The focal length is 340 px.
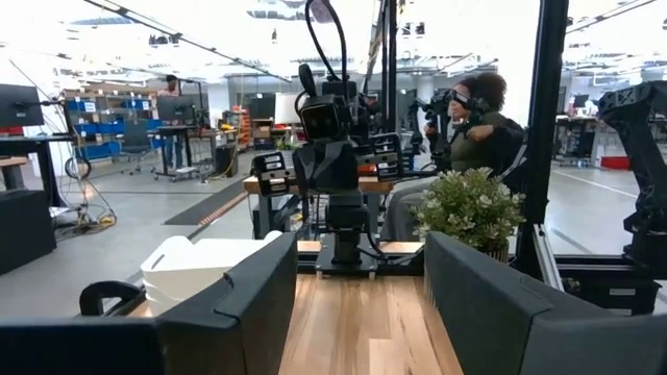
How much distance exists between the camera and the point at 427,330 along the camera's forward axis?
526 millimetres

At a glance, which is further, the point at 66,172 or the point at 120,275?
the point at 66,172

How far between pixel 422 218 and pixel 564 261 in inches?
14.77

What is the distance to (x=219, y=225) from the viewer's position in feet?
10.979

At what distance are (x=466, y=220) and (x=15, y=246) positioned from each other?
3.334 meters

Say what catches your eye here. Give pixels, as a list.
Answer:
- person [474,115]

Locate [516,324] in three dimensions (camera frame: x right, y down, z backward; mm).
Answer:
(34, 25, -63)

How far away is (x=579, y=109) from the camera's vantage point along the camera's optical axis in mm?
5010

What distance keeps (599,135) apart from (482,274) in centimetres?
625.0

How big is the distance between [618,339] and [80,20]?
6233mm

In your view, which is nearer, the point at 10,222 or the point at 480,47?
the point at 10,222

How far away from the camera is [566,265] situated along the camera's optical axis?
0.680 meters

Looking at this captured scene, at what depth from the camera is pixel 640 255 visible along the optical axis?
664 millimetres

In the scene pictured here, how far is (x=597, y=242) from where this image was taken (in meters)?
2.608

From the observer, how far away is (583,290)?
2.168ft

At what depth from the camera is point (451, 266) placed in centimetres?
8.6

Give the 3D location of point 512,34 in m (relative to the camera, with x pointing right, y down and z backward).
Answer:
(2.314, -2.037, -4.380)

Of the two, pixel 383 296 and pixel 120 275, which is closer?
pixel 383 296
